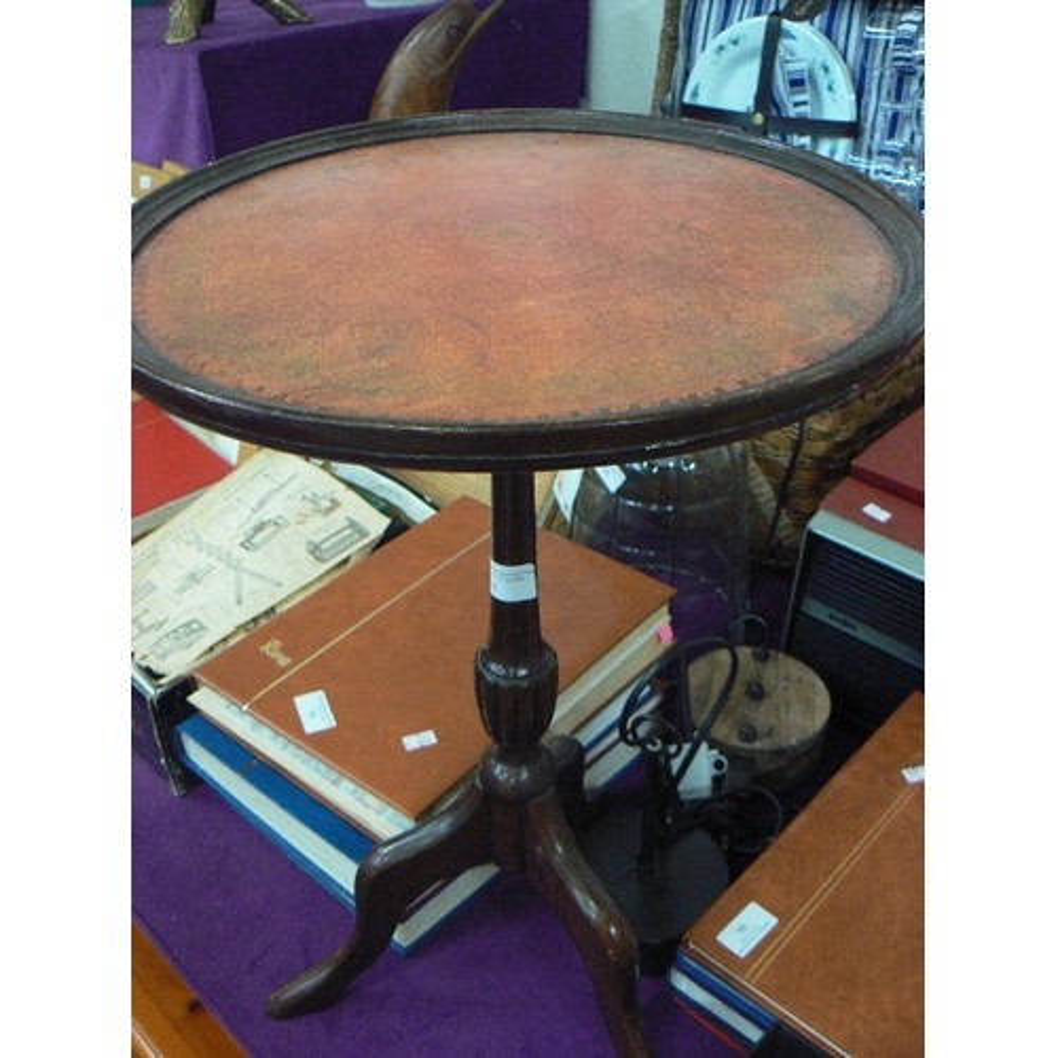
Based on this photo, what's the distance between the open magazine page at (240, 555) and the table foot at (392, 898) in m? Answer in JSON.
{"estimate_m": 0.36}
From the camera's point of view, which is nearer: the table foot at (392, 898) or the wicker basket at (822, 458)? Answer in JSON.
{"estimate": "table foot"}
The brown leather bound book at (415, 663) — real length in m? Answer in JSON.
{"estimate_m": 0.32}
Could a parallel gripper set to 0.053 meters close around the table foot at (392, 898)? Answer in JSON.
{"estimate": true}
I'd like the real length of the blue book at (345, 838), please. I need it in m. Answer in JSON.
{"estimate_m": 0.31}
